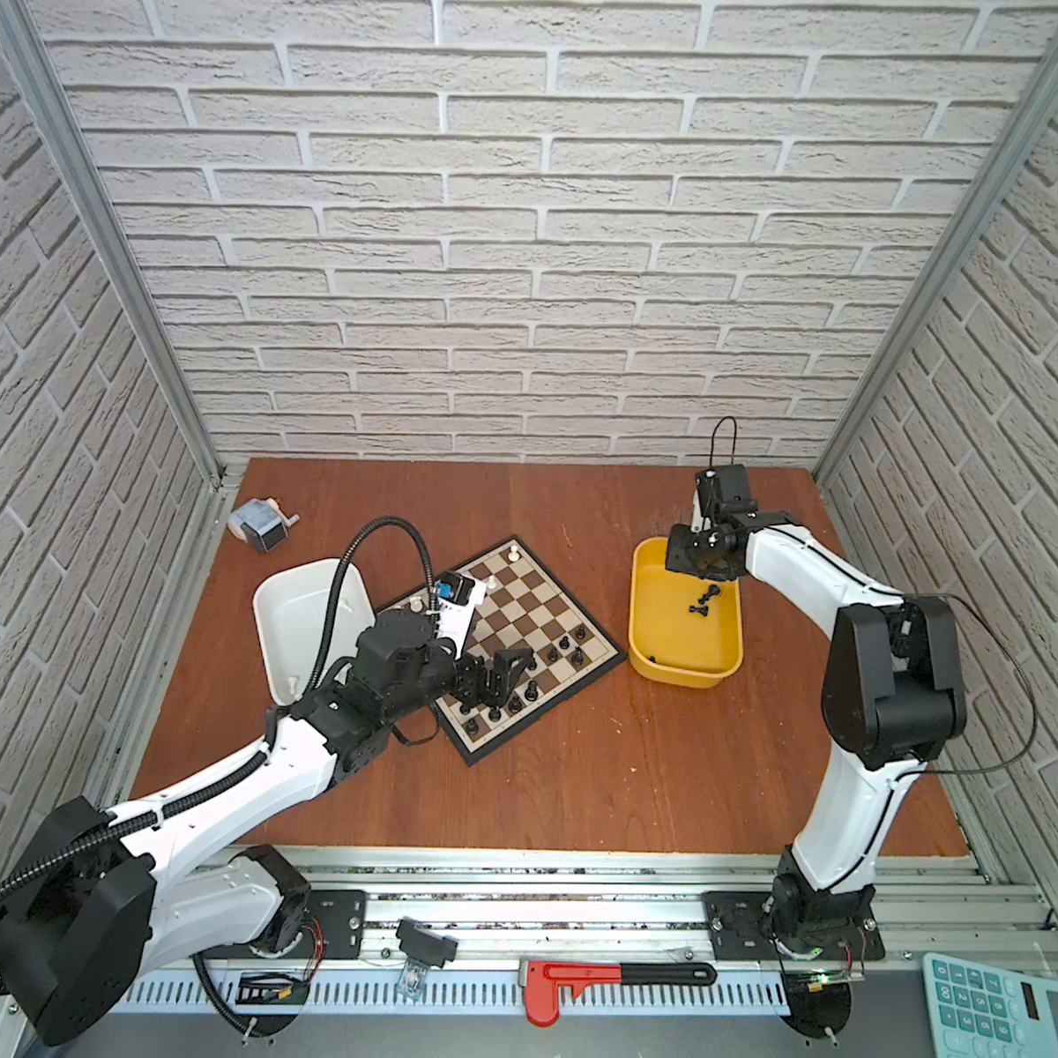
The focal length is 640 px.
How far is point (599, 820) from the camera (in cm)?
83.9
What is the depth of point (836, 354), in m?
1.10
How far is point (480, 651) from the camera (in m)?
0.98
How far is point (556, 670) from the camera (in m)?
0.96
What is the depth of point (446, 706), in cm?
91.7
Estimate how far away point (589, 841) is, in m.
0.82
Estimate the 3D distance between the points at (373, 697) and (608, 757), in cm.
41.6
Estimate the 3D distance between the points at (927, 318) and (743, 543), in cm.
59.5
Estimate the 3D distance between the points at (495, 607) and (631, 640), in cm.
22.2
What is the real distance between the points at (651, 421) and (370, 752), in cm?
84.3
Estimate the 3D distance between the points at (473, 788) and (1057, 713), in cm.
71.8
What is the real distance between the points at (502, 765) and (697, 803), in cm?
26.7
